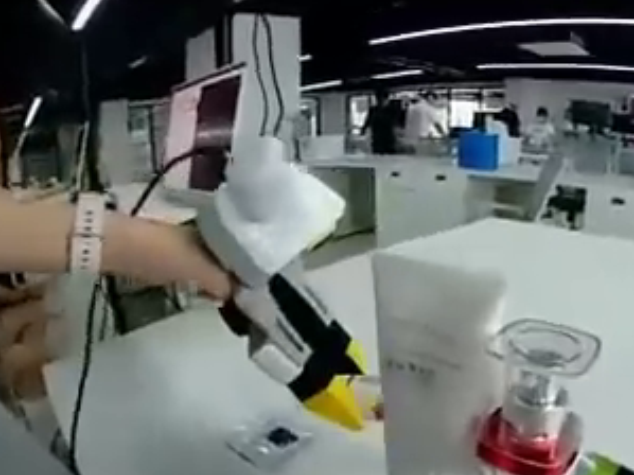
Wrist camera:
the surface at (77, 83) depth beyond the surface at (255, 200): 117.9 cm
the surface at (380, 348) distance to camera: 18.6 cm
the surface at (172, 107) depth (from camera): 90.2 cm
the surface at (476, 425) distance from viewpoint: 15.7 cm
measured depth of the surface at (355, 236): 391.8 cm
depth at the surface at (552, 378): 13.2 cm
